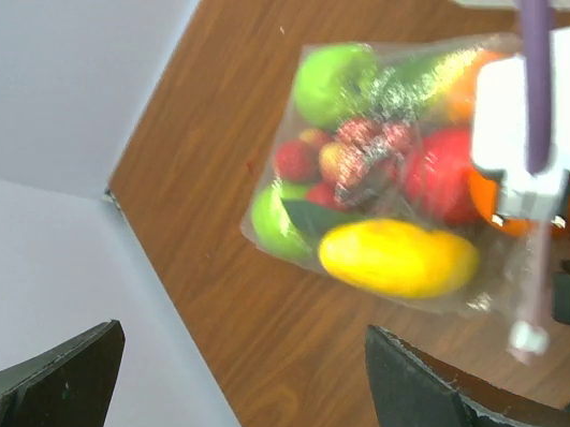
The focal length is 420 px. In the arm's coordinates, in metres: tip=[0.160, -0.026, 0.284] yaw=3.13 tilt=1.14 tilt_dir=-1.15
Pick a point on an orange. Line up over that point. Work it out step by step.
Orange: at (463, 90)
Going straight down, the gripper lands at: (474, 321)
Offset right in the picture: about 0.025 m (measured parallel to the ground, though from here the point appears left of the landing spot)
Offset up in the picture: about 0.166 m
Picture right, in the arm's axes = (cos(yaw), sin(yaw)) = (cos(3.13), sin(3.13)) = (-1.000, 0.012)
Picture up, in the arm's axes = (-sin(yaw), cos(yaw)) = (-0.012, -1.000)
Move = offset right * picture right + offset up * picture up = 0.025 * (-1.000, 0.012) + 0.166 * (-0.012, -1.000) = (-0.027, -0.166) m
New position = tip + move = (0.160, -0.026) + (-0.027, -0.166) = (0.133, -0.192) m
Length of the move = sqrt((-0.027)^2 + (-0.166)^2) = 0.168 m
Lined up before the move (within 0.02 m)? 0.168 >= 0.02, so no
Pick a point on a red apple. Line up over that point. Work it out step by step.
Red apple: at (438, 166)
Going straight down, the gripper lands at: (474, 321)
Offset right in the picture: about 0.006 m (measured parallel to the ground, though from here the point appears left of the landing spot)
Offset up in the picture: about 0.112 m
Picture right, in the arm's axes = (cos(yaw), sin(yaw)) = (cos(3.13), sin(3.13)) = (-1.000, 0.012)
Picture up, in the arm's axes = (-sin(yaw), cos(yaw)) = (-0.012, -1.000)
Move = offset right * picture right + offset up * picture up = 0.006 * (-1.000, 0.012) + 0.112 * (-0.012, -1.000) = (-0.007, -0.112) m
New position = tip + move = (0.160, -0.026) + (-0.007, -0.112) = (0.153, -0.138) m
Length of the move = sqrt((-0.007)^2 + (-0.112)^2) = 0.112 m
Lined up before the move (within 0.02 m)? 0.112 >= 0.02, so no
